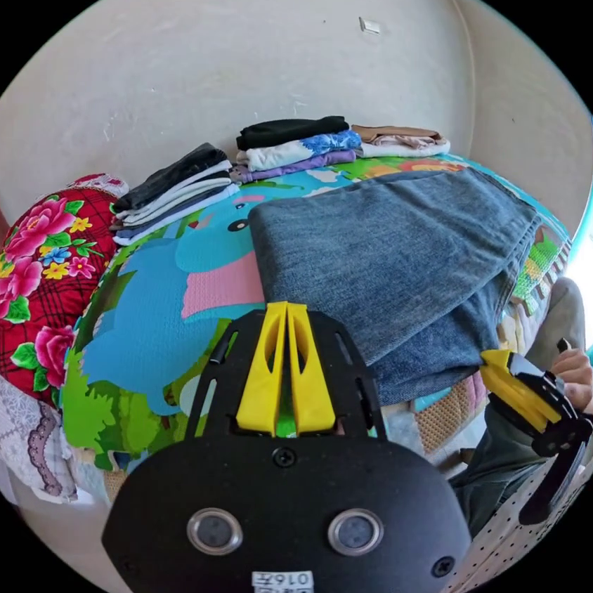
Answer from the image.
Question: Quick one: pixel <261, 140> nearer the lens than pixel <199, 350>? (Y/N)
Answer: N

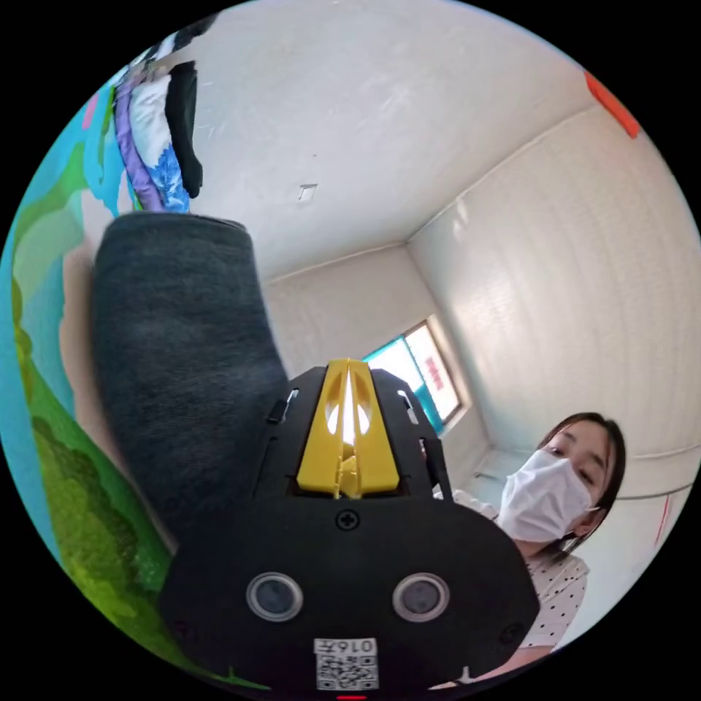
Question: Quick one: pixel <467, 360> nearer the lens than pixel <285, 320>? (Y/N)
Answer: N

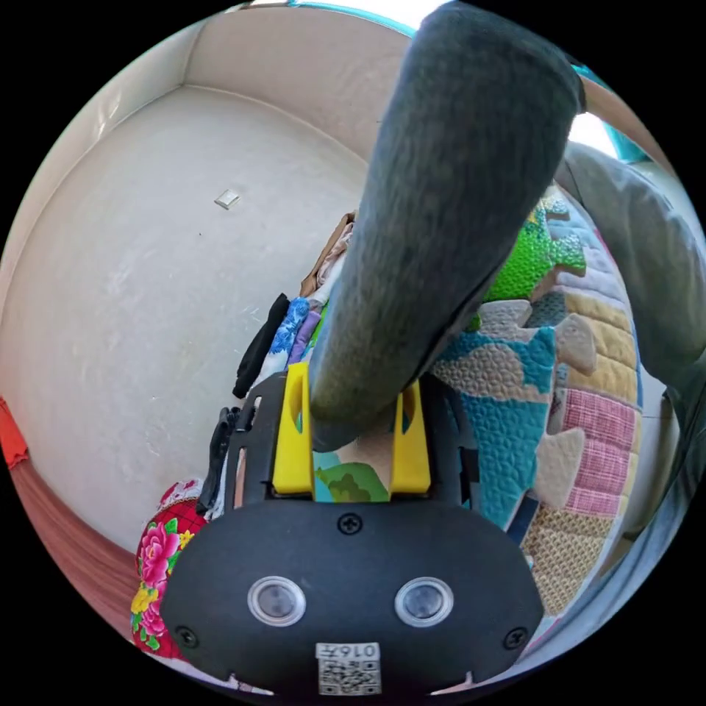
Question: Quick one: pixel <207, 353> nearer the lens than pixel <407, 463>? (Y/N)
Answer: N

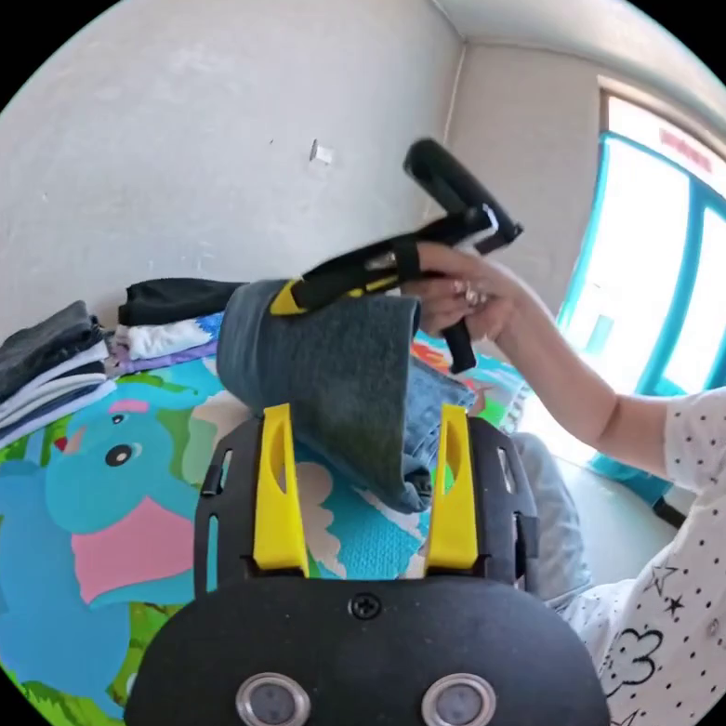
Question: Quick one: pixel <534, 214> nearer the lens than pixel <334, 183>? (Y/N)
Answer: N

